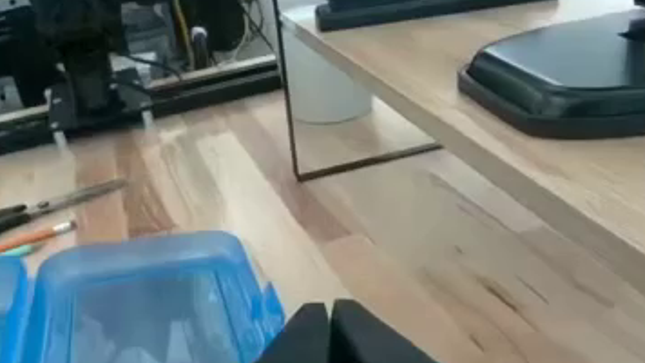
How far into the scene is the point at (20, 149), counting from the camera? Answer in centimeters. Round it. 68 cm
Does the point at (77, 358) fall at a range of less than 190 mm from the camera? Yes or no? no
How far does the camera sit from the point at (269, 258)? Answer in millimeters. 428 mm
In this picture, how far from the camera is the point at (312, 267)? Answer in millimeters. 413 mm
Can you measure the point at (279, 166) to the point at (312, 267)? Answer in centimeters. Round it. 17 cm
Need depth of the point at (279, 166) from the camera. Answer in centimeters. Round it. 57 cm
